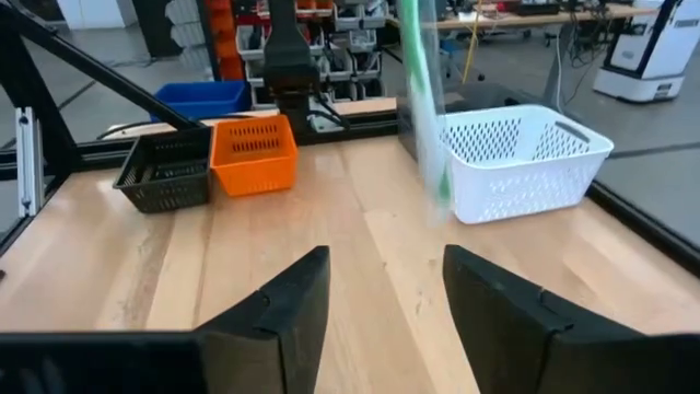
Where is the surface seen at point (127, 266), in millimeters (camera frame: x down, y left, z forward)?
(74, 245, 382)

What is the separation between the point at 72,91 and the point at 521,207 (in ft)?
12.78

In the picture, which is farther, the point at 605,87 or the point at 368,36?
the point at 605,87

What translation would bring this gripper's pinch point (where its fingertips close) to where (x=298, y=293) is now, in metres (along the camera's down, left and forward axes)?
(0.001, 0.022, -0.037)

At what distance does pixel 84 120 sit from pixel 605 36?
4.04m

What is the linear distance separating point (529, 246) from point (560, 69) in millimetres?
2754

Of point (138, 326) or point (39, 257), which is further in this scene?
point (39, 257)

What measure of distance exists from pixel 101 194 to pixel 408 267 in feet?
1.46

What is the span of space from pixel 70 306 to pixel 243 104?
1.91 m

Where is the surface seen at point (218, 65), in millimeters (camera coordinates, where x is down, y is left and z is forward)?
(-905, 907, 2383)

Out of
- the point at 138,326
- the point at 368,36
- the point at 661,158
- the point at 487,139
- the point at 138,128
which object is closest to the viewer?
the point at 138,326

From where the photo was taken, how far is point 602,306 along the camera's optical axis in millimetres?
325

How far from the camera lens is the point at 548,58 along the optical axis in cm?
392.9

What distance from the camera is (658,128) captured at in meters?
2.57

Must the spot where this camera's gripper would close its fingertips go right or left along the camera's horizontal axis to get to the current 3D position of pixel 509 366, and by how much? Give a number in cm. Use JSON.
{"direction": "right", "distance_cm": 2.1}

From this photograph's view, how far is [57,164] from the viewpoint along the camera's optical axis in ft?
1.74

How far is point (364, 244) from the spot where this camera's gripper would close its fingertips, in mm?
297

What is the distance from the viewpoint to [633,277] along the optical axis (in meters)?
0.35

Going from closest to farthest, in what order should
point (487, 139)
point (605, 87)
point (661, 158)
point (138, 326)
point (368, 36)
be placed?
point (138, 326)
point (487, 139)
point (368, 36)
point (661, 158)
point (605, 87)

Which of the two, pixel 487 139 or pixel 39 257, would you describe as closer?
pixel 39 257

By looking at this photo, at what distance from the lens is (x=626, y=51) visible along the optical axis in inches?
114.50

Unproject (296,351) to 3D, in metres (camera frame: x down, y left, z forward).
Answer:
(0.029, 0.010, 0.067)

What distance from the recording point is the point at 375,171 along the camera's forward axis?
536mm

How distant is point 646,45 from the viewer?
9.028 feet

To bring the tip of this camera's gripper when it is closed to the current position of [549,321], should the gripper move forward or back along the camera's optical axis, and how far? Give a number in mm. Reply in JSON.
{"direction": "back", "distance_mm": 49}

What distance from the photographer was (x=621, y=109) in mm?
2862

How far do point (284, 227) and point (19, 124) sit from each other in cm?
40.2
